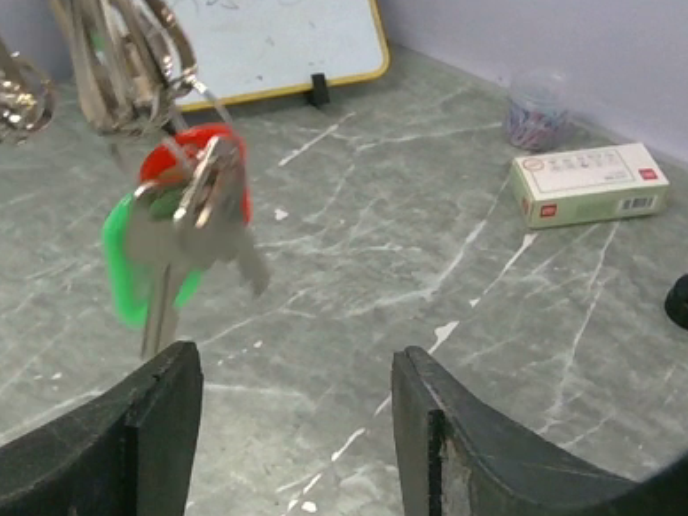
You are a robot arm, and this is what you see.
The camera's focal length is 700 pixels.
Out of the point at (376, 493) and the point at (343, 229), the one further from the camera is the point at (343, 229).
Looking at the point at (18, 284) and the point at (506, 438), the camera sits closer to the point at (506, 438).
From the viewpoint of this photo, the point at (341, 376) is 19.0 in away.
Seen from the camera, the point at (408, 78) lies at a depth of 28.7 in.
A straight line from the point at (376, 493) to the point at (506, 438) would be 14.0 in long.
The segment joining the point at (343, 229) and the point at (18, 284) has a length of 10.4 in.
